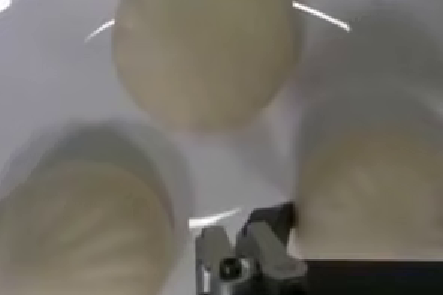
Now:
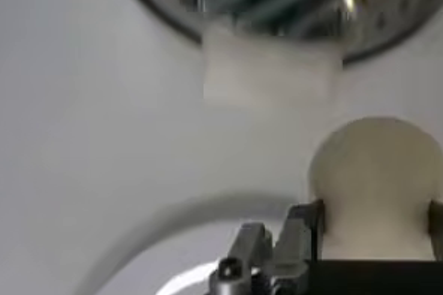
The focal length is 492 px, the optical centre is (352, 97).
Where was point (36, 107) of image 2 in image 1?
out of view
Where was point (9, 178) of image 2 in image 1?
out of view
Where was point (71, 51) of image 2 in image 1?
out of view
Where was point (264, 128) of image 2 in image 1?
out of view
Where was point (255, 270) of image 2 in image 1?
on the gripper
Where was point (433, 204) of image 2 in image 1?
on the gripper
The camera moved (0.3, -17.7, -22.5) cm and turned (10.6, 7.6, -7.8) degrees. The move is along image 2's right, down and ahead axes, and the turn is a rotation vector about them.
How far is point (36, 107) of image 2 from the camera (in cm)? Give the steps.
Match in image 1: out of view, so can't triangulate
Depth by eye ≈ 44.6 cm
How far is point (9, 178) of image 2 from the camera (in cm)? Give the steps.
Match in image 1: out of view, so can't triangulate
Depth by eye ≈ 43.2 cm
